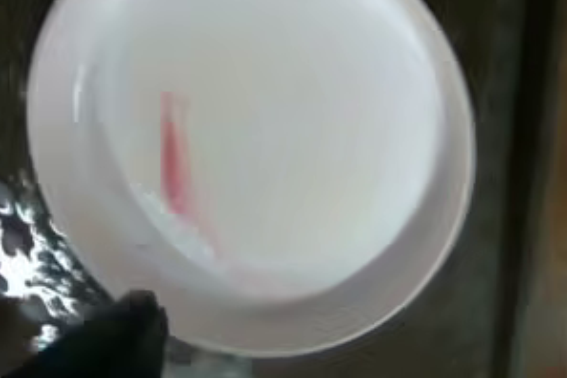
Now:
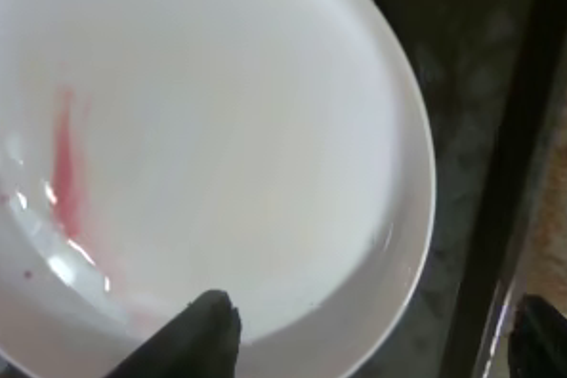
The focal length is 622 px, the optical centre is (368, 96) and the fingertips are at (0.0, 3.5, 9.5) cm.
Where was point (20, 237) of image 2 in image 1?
[139, 214]
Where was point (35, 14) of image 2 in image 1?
[142, 36]
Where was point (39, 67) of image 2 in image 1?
[147, 78]
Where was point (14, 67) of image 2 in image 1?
[128, 80]
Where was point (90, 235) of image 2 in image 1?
[195, 212]
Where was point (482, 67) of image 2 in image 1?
[497, 27]
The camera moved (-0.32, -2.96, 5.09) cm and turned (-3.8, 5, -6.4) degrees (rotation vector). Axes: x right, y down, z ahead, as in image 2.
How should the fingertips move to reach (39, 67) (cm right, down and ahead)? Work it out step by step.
Match in image 1: (147, 78)
Lens distortion: small
Without the rotation = (147, 78) rotated by (3.8, -5, 6.4) degrees = (88, 7)
Disparity in y = 7 - 67 = -60 px
Pixels from centre = 7 - 96 = -89 px
Depth = (focal length × move down - pixels from centre × move ahead) / disparity = (622 × (-2.96) - (-89) × 5.09) / (-60) = (-1841.12 - (-453.01)) / (-60) = -1388.11 / (-60) = 23.1 cm
Right of the camera = (x - centre x) × depth / focal length = (39 - 368) × 23.1 / 622 = -12.2 cm
Down from the camera = (y - centre y) × depth / focal length = (67 - 96) × 23.1 / 622 = -1.1 cm
From the fingertips = (right, down, depth) - fingertips = (-12.2, -1.1, 23.1) - (0.0, 3.5, 9.5) = (-12.2, -4.6, 13.6) cm
Between the fingers? no
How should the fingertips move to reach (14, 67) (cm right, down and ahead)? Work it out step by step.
Match in image 1: (128, 80)
Lens distortion: small
Without the rotation = (128, 80) rotated by (3.8, -5, 6.4) degrees = (68, 6)
Disparity in y = 6 - 67 = -61 px
Pixels from centre = 6 - 96 = -90 px
Depth = (focal length × move down - pixels from centre × move ahead) / disparity = (622 × (-2.96) - (-90) × 5.09) / (-61) = (-1841.12 - (-458.1)) / (-61) = -1383.02 / (-61) = 22.7 cm
Right of the camera = (x - centre x) × depth / focal length = (14 - 368) × 22.7 / 622 = -12.9 cm
Down from the camera = (y - centre y) × depth / focal length = (67 - 96) × 22.7 / 622 = -1.1 cm
From the fingertips = (right, down, depth) - fingertips = (-12.9, -1.1, 22.7) - (0.0, 3.5, 9.5) = (-12.9, -4.6, 13.2) cm
Between the fingers? no
